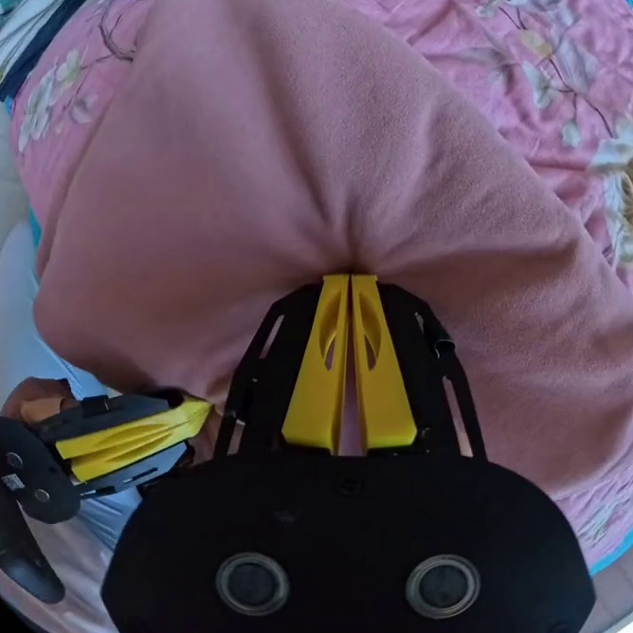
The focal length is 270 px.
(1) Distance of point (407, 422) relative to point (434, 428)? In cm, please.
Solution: 0.7 centimeters
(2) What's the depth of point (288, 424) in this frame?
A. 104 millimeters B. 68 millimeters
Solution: B
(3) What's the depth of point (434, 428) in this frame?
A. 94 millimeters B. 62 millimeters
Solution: B
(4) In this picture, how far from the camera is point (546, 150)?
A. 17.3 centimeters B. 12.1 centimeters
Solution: B
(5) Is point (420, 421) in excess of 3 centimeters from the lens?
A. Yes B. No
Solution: A
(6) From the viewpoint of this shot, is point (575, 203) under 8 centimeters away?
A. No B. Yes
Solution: A
